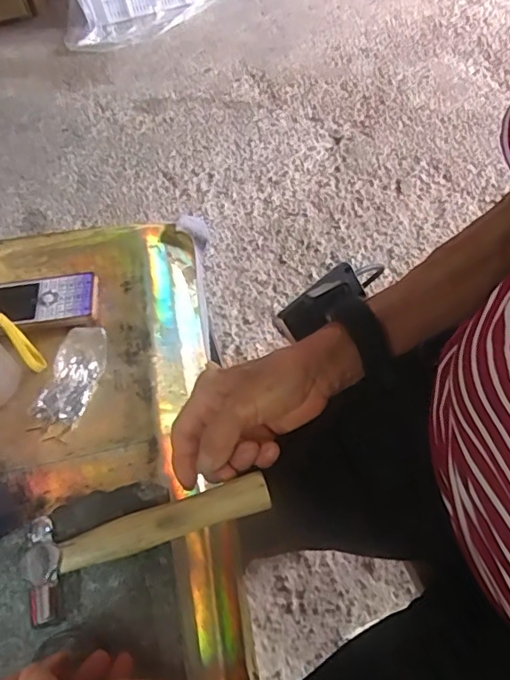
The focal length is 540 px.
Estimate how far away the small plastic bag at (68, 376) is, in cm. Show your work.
Edge pixels: (96, 326), (48, 437)
Physical size ≈ 10.5 cm
Size in pixels = √((96 − 48)² + (437 − 326)²) = 121 px
Distance from the camera = focal length × physical size / size in pixels = 540 × 10.5 / 121 = 46.9 cm
